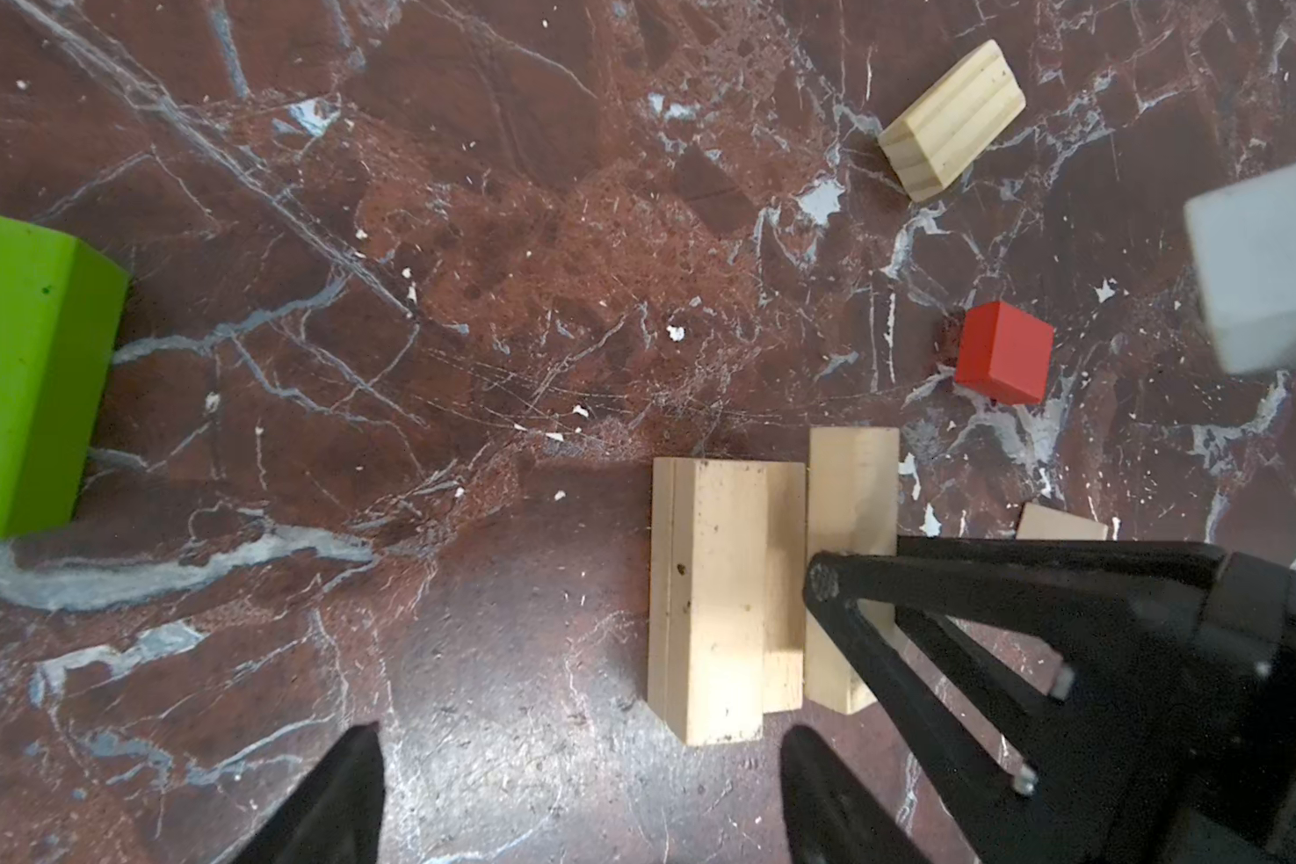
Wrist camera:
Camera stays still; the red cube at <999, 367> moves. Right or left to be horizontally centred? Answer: Left
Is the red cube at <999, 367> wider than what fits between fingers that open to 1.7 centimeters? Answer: Yes
